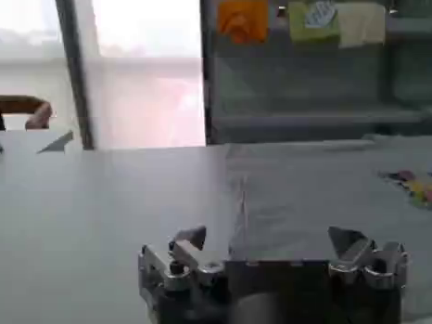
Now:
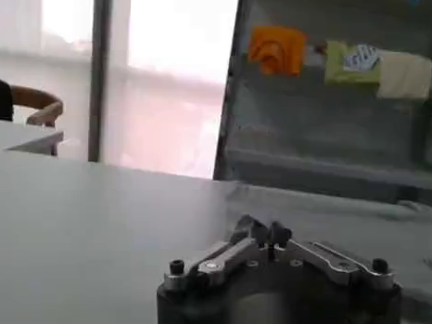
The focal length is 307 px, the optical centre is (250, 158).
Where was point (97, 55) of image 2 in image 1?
[70, 52]
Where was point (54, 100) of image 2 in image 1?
[41, 102]
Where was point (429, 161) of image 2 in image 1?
[397, 97]
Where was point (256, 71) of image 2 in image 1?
[226, 41]
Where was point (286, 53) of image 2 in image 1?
[252, 21]
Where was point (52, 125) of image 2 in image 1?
[47, 127]
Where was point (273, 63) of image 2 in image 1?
[241, 33]
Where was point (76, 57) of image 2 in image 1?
[48, 56]
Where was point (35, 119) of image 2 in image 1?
[32, 124]
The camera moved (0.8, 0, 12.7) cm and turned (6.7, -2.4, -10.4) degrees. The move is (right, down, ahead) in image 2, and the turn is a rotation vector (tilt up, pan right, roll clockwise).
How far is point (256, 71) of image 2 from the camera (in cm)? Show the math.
Same point in image 1: (226, 41)
Lens distortion: small
With the camera's turn undone = (226, 41) rotated by (-6.7, 2.4, 10.4) degrees = (257, 79)
Disparity in y = 79 - 71 = 8 px, too small to triangulate
Depth by eye ≈ 138.0 cm
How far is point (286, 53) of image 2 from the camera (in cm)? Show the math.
Same point in image 1: (252, 21)
Lens distortion: small
With the camera's turn undone = (252, 21) rotated by (-6.7, 2.4, 10.4) degrees = (285, 65)
Disparity in y = 65 - 53 = 12 px
Pixels from centre = 65 - 158 = -93 px
Depth = (focal length × move down - pixels from centre × move ahead) / disparity = (307 × 0 - (-93) × 12.7) / 12 = (0 - (-1181.1)) / 12 = 1181.1 / 12 = 98.4 cm
